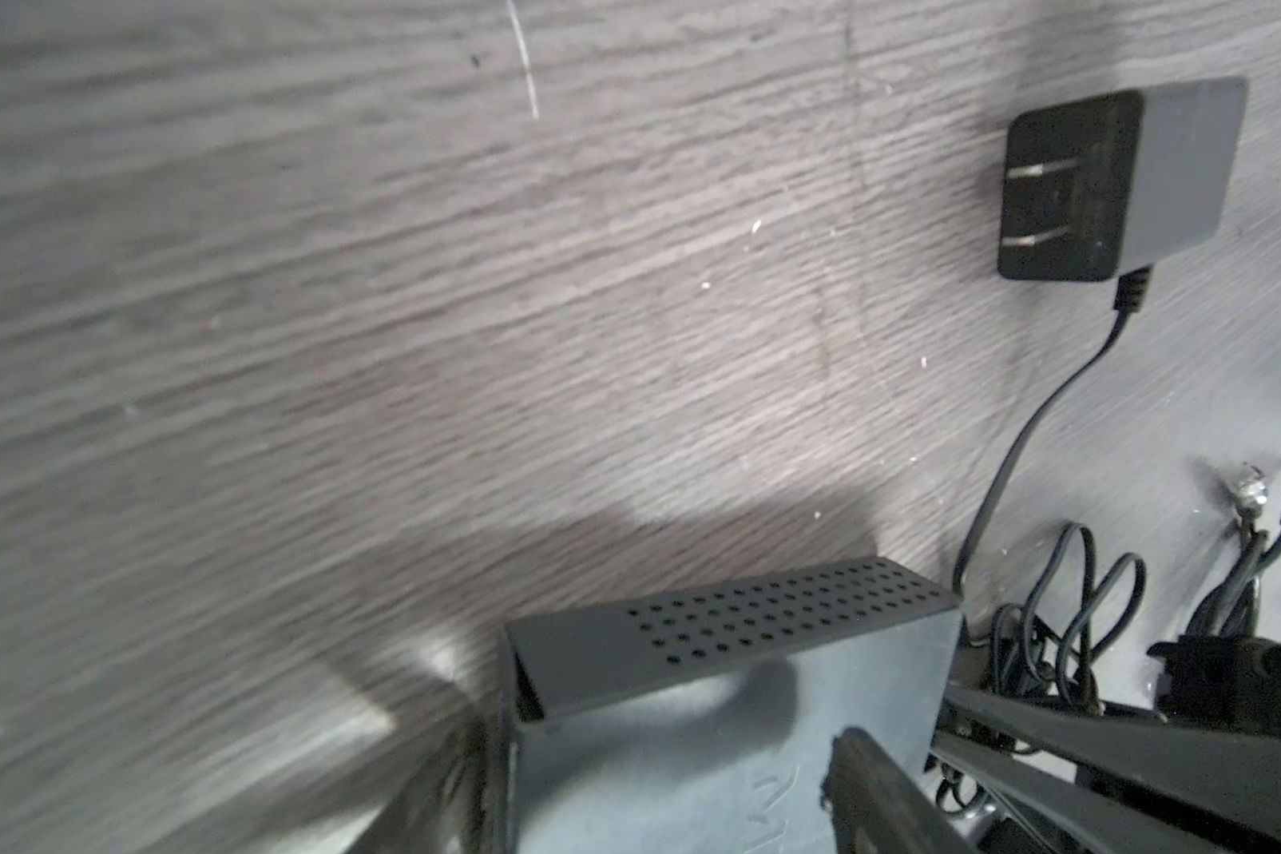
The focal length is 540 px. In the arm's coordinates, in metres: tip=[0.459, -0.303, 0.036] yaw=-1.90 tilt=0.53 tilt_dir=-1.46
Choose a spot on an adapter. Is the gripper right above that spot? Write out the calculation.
Adapter: at (1115, 188)
Going straight down, the gripper lands at: (646, 769)
Error right in the picture ≈ 0.106 m
Error up in the picture ≈ 0.096 m
Picture right, in the arm's axes = (cos(yaw), sin(yaw)) = (cos(-1.90), sin(-1.90)) = (-0.323, -0.946)
Picture up, in the arm's axes = (-sin(yaw), cos(yaw)) = (0.946, -0.323)
Move = error right * picture right + error up * picture up = 0.106 * (-0.323, -0.946) + 0.096 * (0.946, -0.323) = (0.057, -0.131) m
New position = tip + move = (0.459, -0.303) + (0.057, -0.131) = (0.516, -0.434) m
Distance to move = sqrt(0.057^2 + (-0.131)^2) = 0.143 m
Lined up (within 0.02 m)? 0.143 >= 0.02, so no
